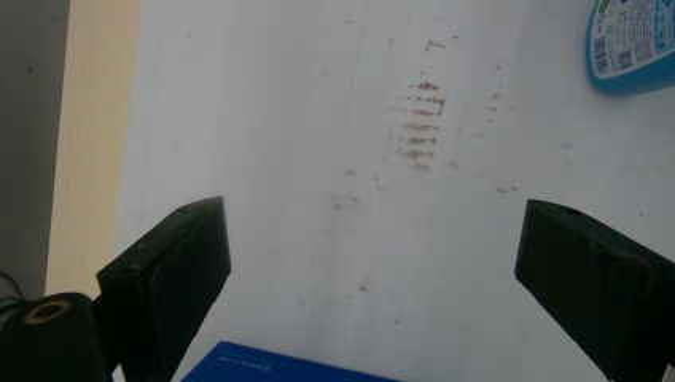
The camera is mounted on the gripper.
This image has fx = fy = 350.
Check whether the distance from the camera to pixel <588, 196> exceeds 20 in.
no
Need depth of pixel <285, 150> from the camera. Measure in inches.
11.9 in
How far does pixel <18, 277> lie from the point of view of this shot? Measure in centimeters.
117.6 cm
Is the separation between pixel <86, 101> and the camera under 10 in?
no
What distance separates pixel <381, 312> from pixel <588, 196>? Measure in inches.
7.7 in
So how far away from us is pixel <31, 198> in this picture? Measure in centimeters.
114.4 cm
